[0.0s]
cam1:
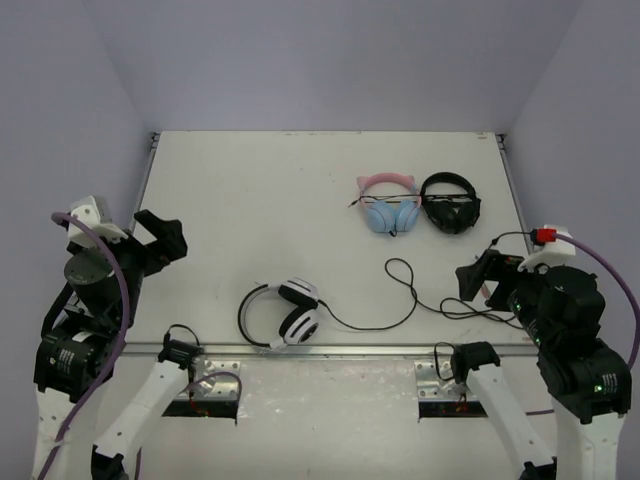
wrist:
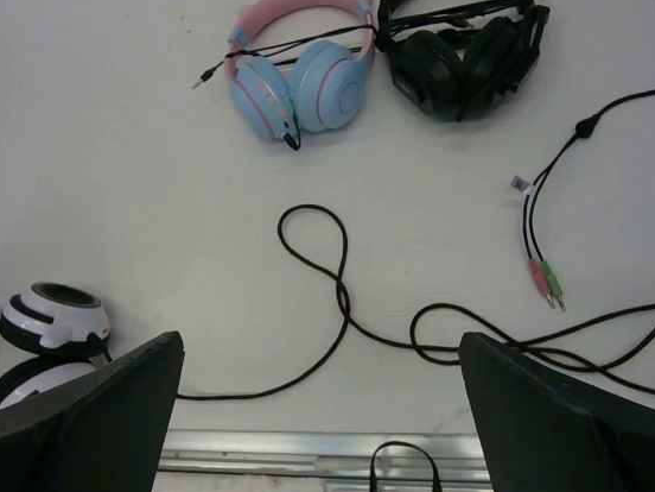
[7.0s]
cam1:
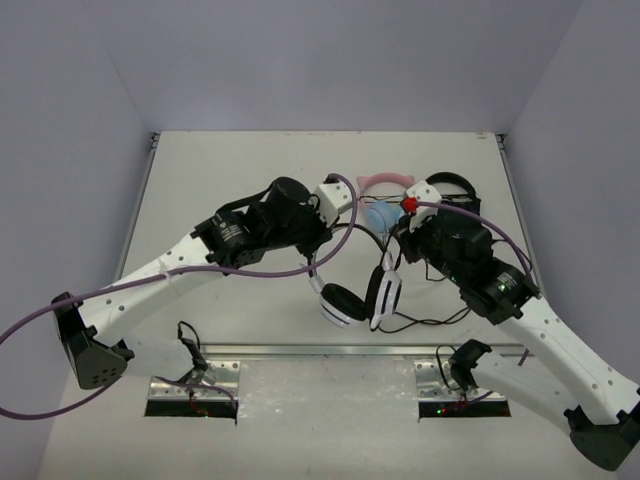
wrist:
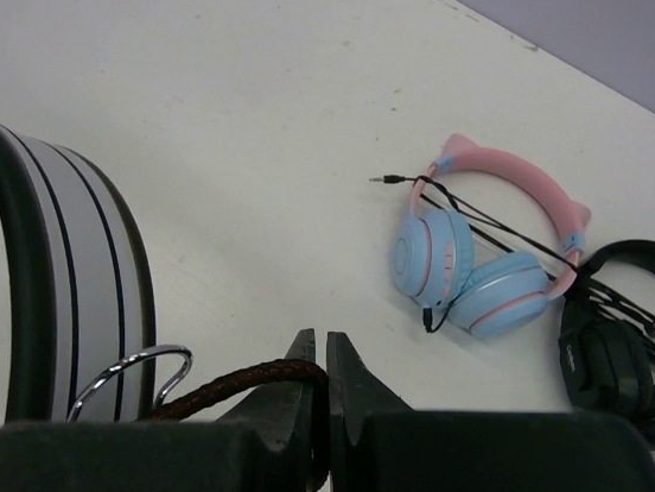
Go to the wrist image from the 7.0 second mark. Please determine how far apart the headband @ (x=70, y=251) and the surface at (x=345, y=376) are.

My estimate is 6.8 cm.

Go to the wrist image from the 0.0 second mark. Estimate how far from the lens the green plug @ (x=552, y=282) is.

The camera is 41.8 cm from the green plug @ (x=552, y=282).

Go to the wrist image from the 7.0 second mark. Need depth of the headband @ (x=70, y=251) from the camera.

The camera is 10.6 cm from the headband @ (x=70, y=251).

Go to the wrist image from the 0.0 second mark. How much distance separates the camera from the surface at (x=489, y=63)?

The camera is 42.3 cm from the surface at (x=489, y=63).

